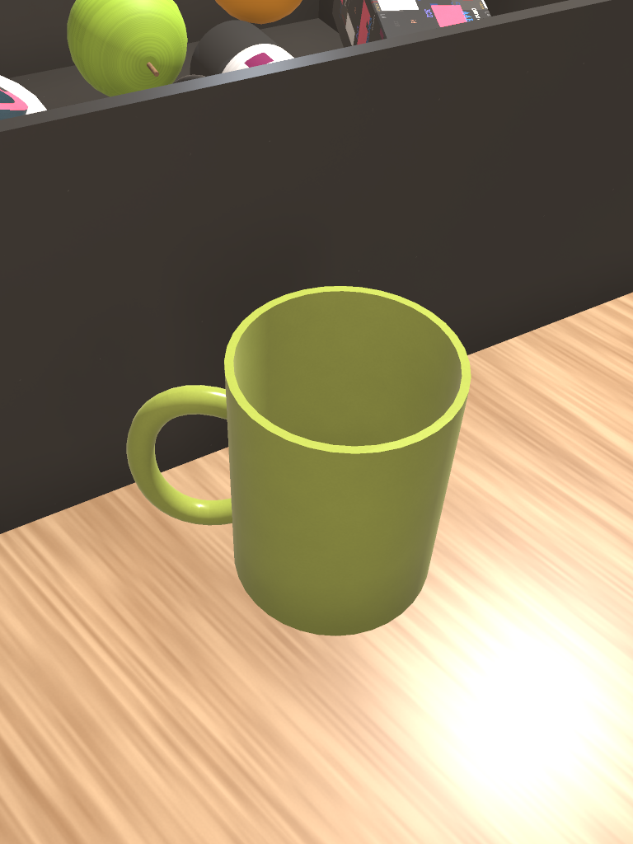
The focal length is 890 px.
Between the mug seen at [317, 499] and the spot at pixel [81, 396], the one closer to the camera is the mug seen at [317, 499].
The mug seen at [317, 499] and the spot at pixel [187, 648] are 9.3 cm apart.
In this photo, of the spot at pixel [110, 45] and the spot at pixel [187, 648], the more distant one is the spot at pixel [110, 45].
The estimated depth of the spot at pixel [426, 351] from the camera is 31.7 cm.
As the crow flies, the spot at pixel [81, 396] to the spot at pixel [228, 487] is 8.0 cm.
By my estimate, the spot at pixel [228, 487] is 38.7 cm from the camera.
From the viewpoint of this photo, the spot at pixel [578, 162] is 39.7 cm away.
